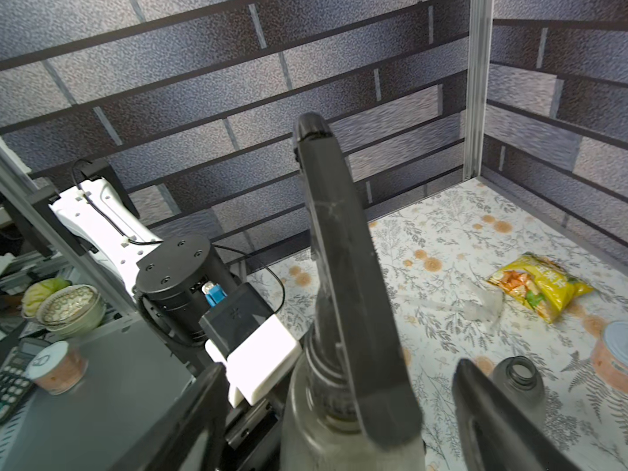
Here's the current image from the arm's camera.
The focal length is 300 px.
Prompt: Where is the black spray nozzle at column 337, row 239 vertically relative to where my hand is pointing, in the wrist camera image, in cm?
Response: 4.6cm up.

Prompt: Along the viewing direction, how far away is the black spray nozzle at column 337, row 239, in cm?
Response: 7.8cm.

